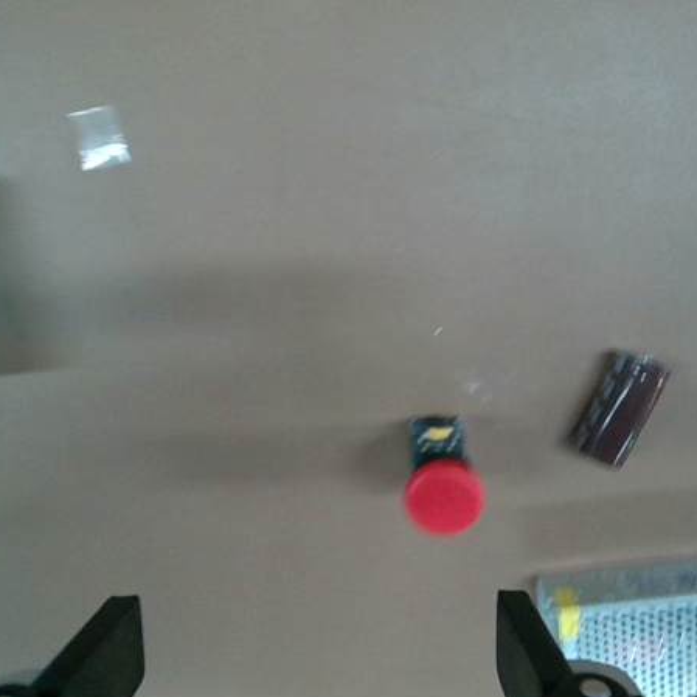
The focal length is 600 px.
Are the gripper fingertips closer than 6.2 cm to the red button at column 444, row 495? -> nope
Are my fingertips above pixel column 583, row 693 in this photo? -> yep
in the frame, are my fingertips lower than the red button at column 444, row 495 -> yep
